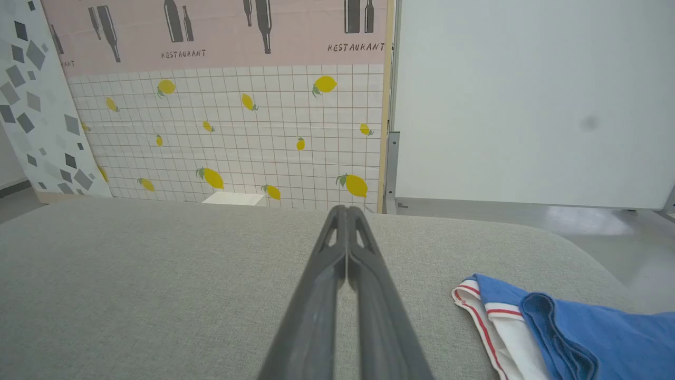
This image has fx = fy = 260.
(1) How far off is the spot at (98, 22) from whoever took this picture? Give it in m. Just the number.
Solution: 0.884
(2) Find the distance between the spot at (74, 78) and the camera. Give it in m. Just the number.
Solution: 0.995
(3) The spot at (259, 89) is how far from the camera? Give it in m. Just the number.
Solution: 0.902
(4) How far is the spot at (524, 183) from the spot at (504, 111)? Give it in m. Just the number.
Solution: 0.324
